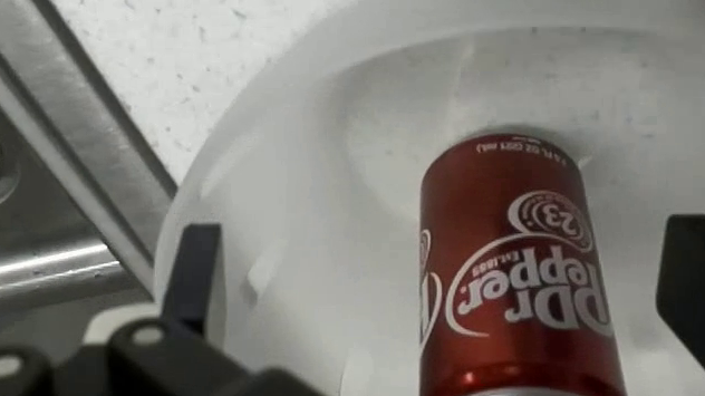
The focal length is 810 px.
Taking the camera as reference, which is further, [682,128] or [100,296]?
[100,296]

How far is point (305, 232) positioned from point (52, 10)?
0.120 metres

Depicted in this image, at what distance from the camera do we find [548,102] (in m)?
0.281

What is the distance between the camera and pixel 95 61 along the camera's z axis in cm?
28.1

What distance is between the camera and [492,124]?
288 mm

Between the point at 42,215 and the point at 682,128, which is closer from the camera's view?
the point at 682,128

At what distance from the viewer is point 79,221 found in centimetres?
51.2

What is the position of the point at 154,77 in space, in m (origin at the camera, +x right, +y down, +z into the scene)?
(-0.071, -0.043, 0.284)

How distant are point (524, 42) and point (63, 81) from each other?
0.160m

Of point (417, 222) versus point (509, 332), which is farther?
point (417, 222)

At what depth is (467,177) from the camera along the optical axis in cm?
26.8

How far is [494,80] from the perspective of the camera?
27.6cm

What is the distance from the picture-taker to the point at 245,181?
26.6 centimetres

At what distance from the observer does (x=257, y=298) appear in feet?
0.948

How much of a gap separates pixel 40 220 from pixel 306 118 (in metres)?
0.308

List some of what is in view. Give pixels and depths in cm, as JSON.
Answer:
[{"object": "red can", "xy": [510, 281], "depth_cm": 22.9}]

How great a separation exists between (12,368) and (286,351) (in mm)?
196

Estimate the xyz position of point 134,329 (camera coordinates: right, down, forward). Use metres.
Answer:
(-0.031, 0.019, 0.116)
